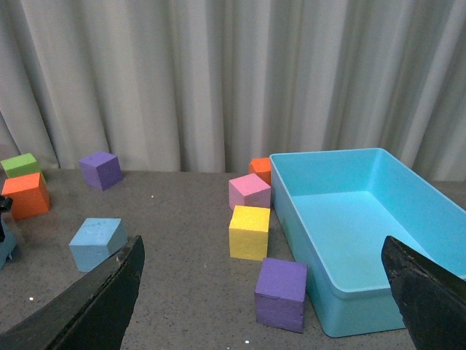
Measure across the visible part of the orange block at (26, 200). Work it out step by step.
Actual size ≈ 8.1 cm
Opposite edges: (20, 176), (31, 216)
Apparent size = √((31 - 20)² + (216 - 176)²) = 41 px
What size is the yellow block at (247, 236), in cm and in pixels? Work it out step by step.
Actual size ≈ 8.2 cm
Opposite edges: (246, 258), (250, 206)
Apparent size = √((250 - 246)² + (258 - 206)²) = 52 px
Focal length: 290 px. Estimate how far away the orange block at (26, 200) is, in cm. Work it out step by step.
Distance from the camera = focal length · actual size / apparent size = 290 · 8.1 / 41 = 57.3 cm
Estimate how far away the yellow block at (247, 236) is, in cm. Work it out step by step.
Distance from the camera = focal length · actual size / apparent size = 290 · 8.2 / 52 = 45.7 cm
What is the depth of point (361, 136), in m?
0.689
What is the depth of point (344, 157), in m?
0.595
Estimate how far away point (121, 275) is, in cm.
8.1
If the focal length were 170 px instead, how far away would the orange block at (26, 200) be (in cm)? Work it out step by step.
Distance from the camera = focal length · actual size / apparent size = 170 · 8.1 / 41 = 33.6 cm
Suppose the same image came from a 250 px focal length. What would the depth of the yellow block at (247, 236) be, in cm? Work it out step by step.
Distance from the camera = focal length · actual size / apparent size = 250 · 8.2 / 52 = 39.4 cm
